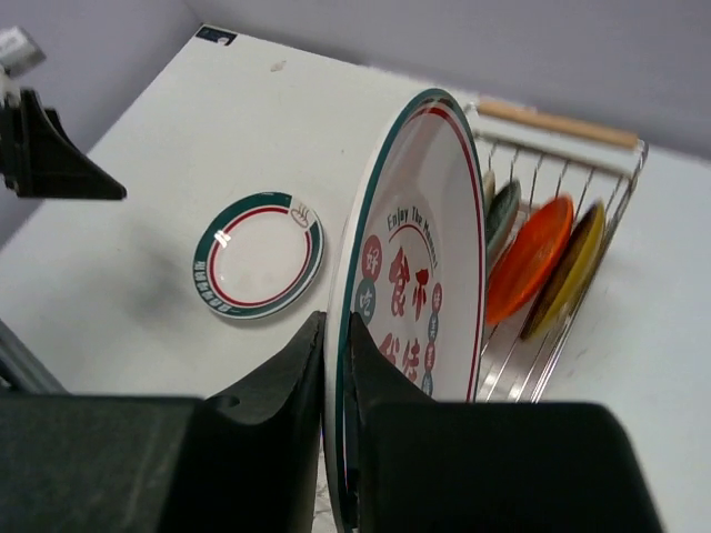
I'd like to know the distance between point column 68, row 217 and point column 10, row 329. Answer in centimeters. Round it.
Approx. 22 centimeters.

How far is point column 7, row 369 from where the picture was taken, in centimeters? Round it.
Approx. 67 centimeters.

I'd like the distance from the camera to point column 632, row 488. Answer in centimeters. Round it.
Approx. 3 centimeters.

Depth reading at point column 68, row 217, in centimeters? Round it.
Approx. 80 centimeters.

